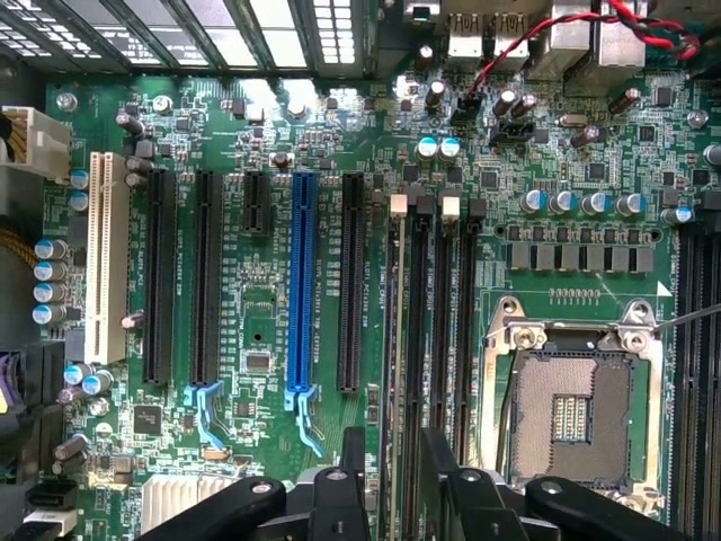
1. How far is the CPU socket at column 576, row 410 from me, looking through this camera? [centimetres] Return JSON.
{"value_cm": 18.8}
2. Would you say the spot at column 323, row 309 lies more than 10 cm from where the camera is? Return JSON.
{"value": true}
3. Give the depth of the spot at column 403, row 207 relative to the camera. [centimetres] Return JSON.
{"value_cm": 17.2}
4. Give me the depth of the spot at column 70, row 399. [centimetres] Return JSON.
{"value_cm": 18.2}
